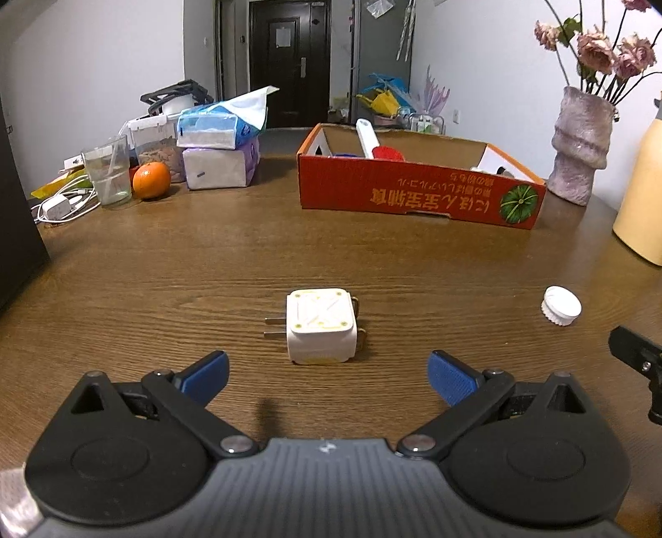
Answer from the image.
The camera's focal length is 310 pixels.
Input: i need the depth for the white plug adapter at <321, 326>
Answer in millimetres. A rough figure will do. Say it as you would aloud.
Output: one hundred eighty-three millimetres
Input: i need the depth for the spot at pixel <276, 47>
Answer in millimetres. A rough figure will do. Say it as you would aloud.
Output: three thousand six hundred one millimetres
Input: i need the depth for the spot at pixel <476, 121>
Answer in millimetres. A rough figure will do. Say it as you would aloud.
Output: one thousand four hundred six millimetres
